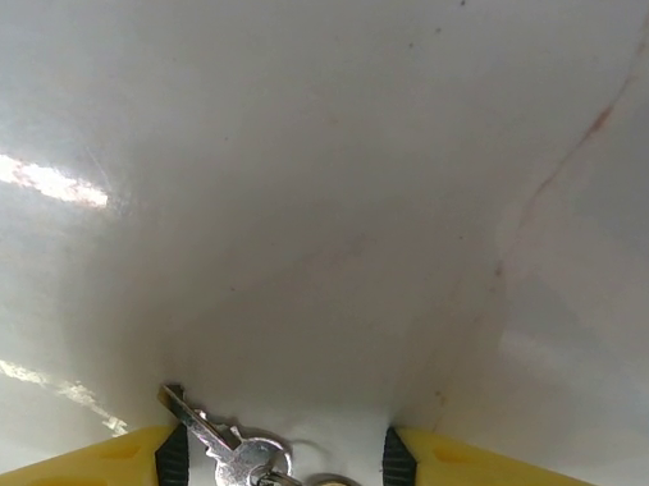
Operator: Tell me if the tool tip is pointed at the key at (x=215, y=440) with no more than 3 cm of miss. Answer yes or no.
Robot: yes
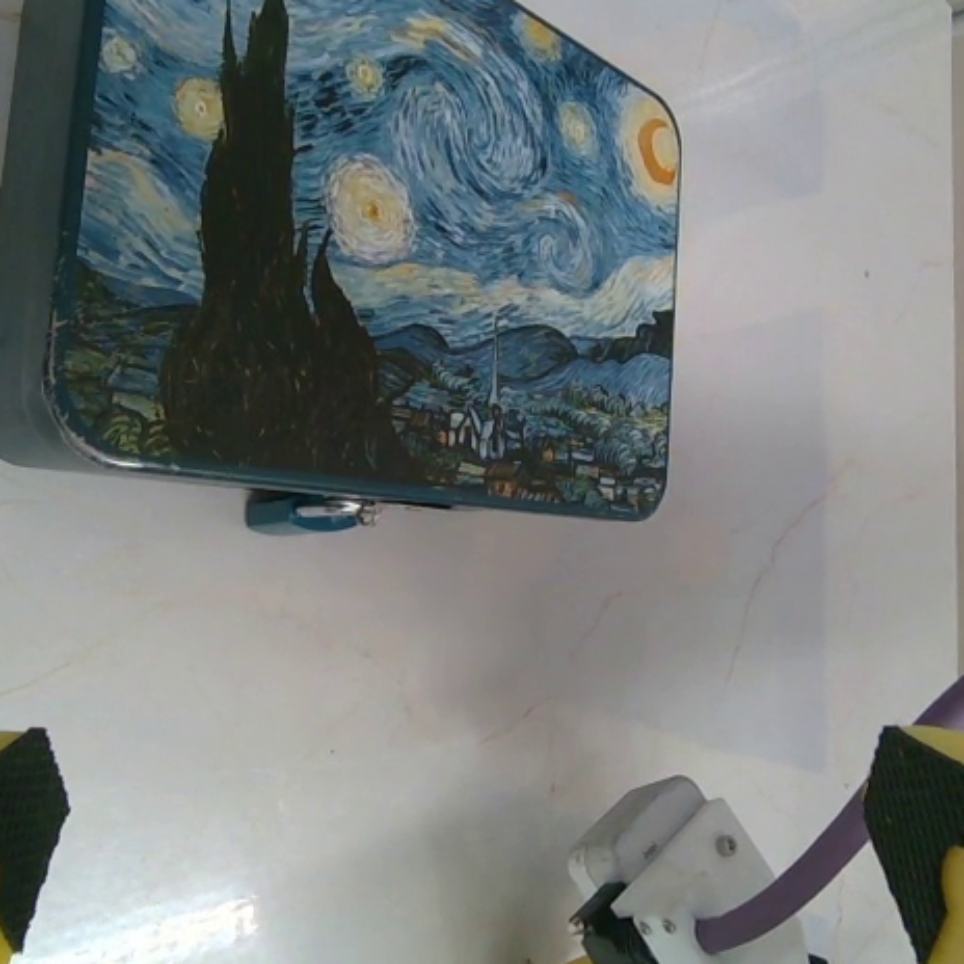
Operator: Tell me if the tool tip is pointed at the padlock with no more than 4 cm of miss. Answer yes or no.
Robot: no
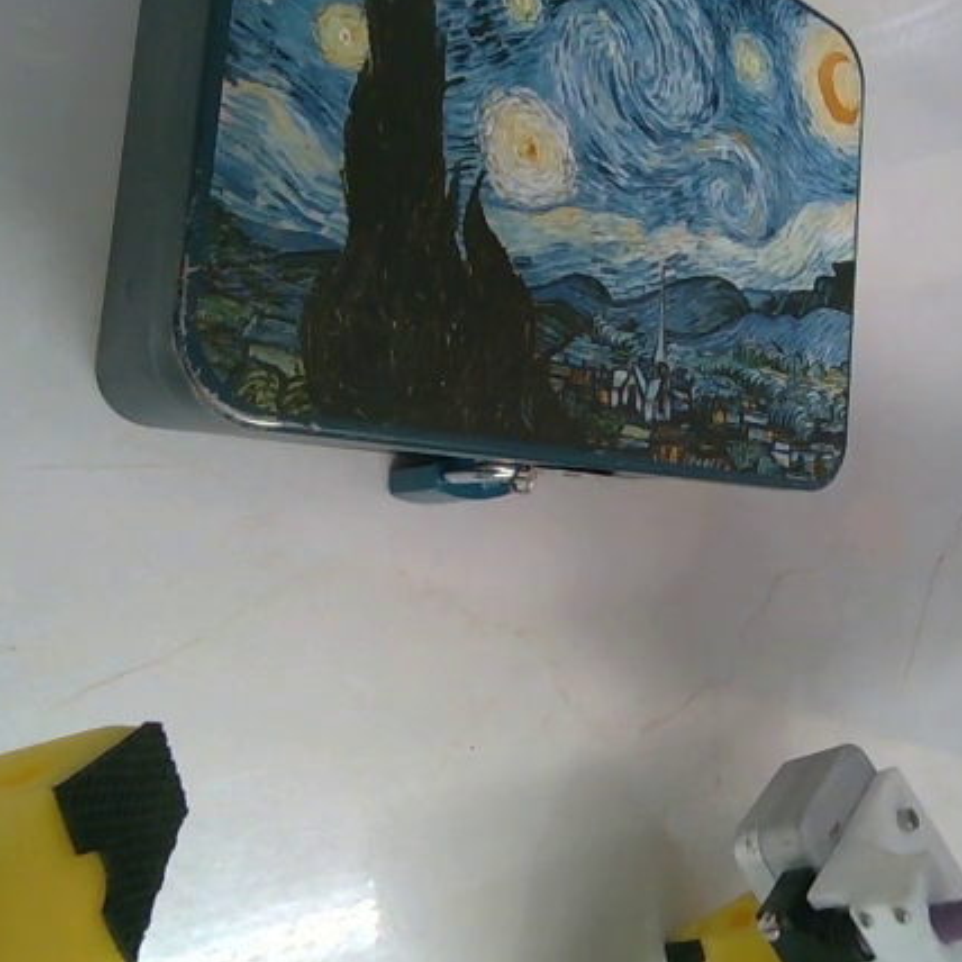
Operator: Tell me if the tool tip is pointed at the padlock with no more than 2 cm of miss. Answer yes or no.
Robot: no
